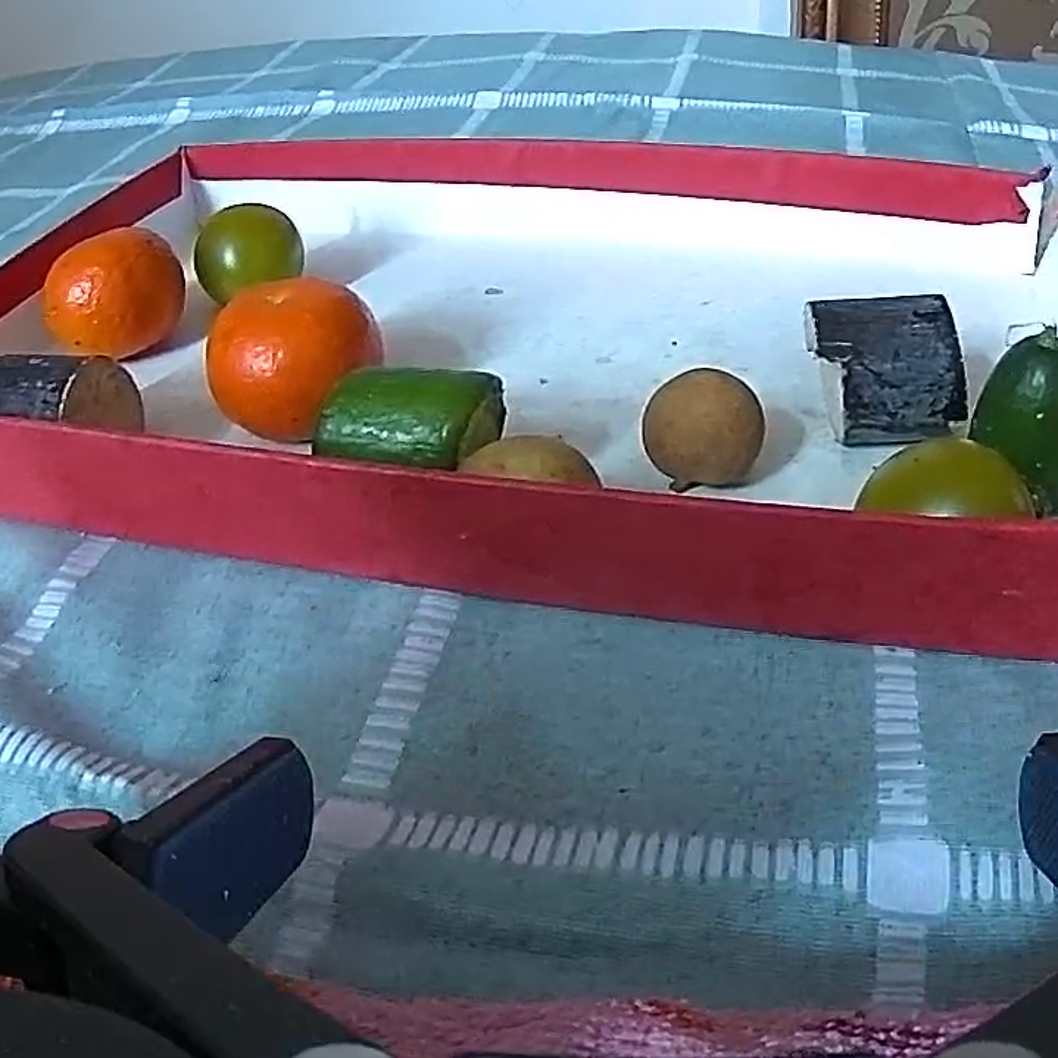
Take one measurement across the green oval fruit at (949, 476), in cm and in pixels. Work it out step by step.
True span ≈ 2.9 cm
Opposite edges: (873, 471), (1023, 481)
Span in pixels = sqrt((1023 - 873)^2 + (481 - 471)^2) = 150 px
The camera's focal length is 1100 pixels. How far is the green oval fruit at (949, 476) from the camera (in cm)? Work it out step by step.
Depth = focal length * true span / span in pixels = 1100 * 2.9 / 150 = 21.3 cm
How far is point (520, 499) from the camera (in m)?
0.20
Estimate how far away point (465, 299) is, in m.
0.33
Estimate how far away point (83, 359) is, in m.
0.23
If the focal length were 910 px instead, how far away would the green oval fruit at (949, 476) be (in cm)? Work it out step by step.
Depth = focal length * true span / span in pixels = 910 * 2.9 / 150 = 17.6 cm
